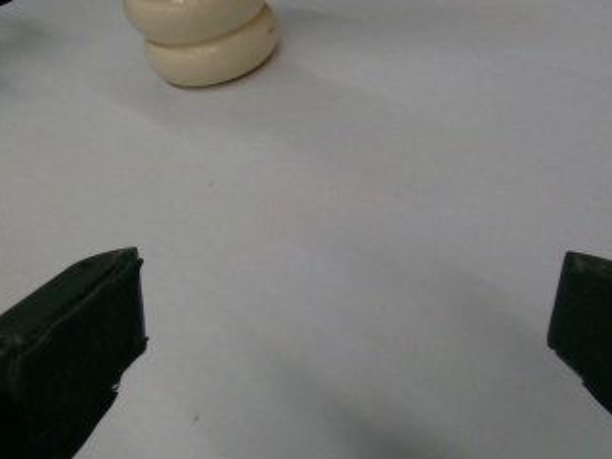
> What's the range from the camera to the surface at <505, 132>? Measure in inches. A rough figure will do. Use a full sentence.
The distance from the camera to the surface at <505, 132> is 9 inches.
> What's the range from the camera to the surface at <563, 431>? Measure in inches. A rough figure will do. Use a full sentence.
The distance from the camera to the surface at <563, 431> is 5 inches.
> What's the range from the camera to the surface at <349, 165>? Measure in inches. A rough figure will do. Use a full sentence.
The distance from the camera to the surface at <349, 165> is 9 inches.
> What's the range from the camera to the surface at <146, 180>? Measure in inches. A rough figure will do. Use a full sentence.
The distance from the camera to the surface at <146, 180> is 10 inches.
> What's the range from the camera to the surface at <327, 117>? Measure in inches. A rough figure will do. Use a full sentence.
The distance from the camera to the surface at <327, 117> is 10 inches.
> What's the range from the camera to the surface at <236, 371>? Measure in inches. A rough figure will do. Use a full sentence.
The distance from the camera to the surface at <236, 371> is 6 inches.
